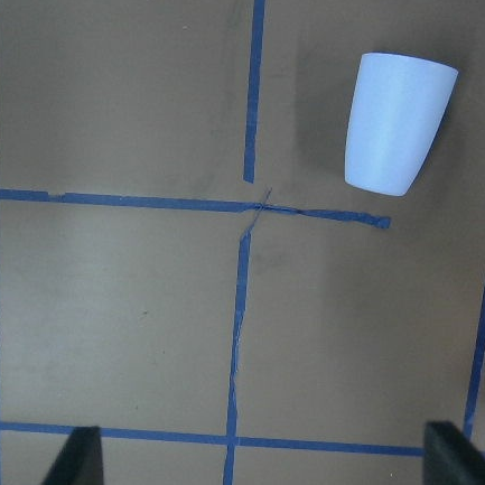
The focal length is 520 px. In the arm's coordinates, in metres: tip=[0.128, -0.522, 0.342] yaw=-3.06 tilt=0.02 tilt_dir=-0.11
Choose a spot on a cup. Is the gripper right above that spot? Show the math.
Cup: pixel (401, 95)
Going straight down, the gripper lands at: (242, 272)
Offset right in the picture ~ 0.126 m
Offset up in the picture ~ 0.147 m
Picture right, in the arm's axes = (cos(yaw), sin(yaw)) = (cos(-3.06), sin(-3.06)) = (-0.997, -0.082)
Picture up, in the arm's axes = (-sin(yaw), cos(yaw)) = (0.082, -0.997)
Move = offset right * picture right + offset up * picture up = 0.126 * (-0.997, -0.082) + 0.147 * (0.082, -0.997) = (-0.114, -0.157) m
Target = tip + move = (0.128, -0.522) + (-0.114, -0.157) = (0.014, -0.679) m
Distance to move = sqrt((-0.114)**2 + (-0.157)**2) = 0.194 m
Lined up (within 0.02 m)? 0.194 >= 0.02, so no
